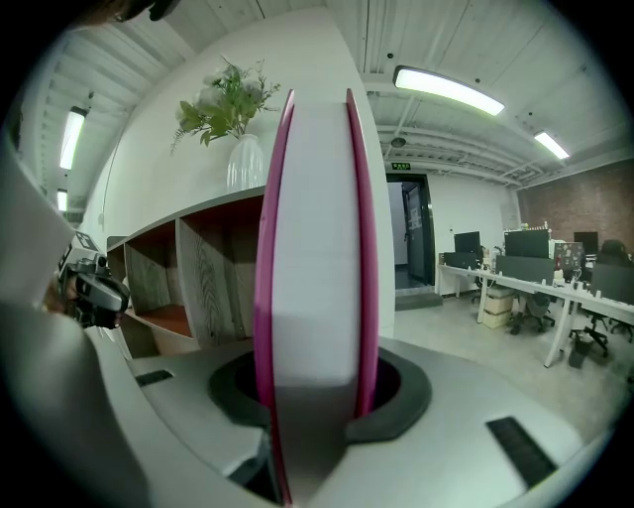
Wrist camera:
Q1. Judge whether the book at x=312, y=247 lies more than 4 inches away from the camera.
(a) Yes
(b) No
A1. b

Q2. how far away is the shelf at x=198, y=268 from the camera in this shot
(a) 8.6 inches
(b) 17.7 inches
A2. a

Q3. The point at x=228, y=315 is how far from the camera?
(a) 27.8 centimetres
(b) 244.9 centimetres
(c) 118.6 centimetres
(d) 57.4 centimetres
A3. a

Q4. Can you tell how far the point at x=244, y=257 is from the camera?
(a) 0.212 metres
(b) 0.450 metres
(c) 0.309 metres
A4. c

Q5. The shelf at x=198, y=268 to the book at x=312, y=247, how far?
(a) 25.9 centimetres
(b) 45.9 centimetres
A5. a

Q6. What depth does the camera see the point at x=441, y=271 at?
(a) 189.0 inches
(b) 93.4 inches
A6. b

